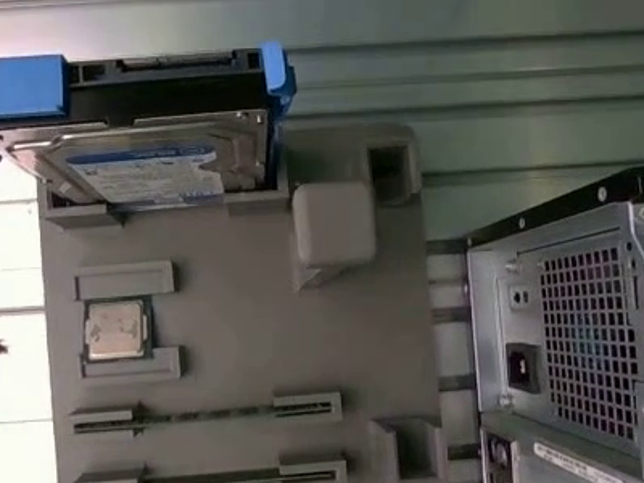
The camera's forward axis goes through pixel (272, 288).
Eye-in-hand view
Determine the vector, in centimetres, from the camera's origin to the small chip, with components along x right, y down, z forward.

(-8.7, 2.2, 34.9)

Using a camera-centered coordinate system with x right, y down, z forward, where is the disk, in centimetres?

(-5.1, -5.1, 26.8)

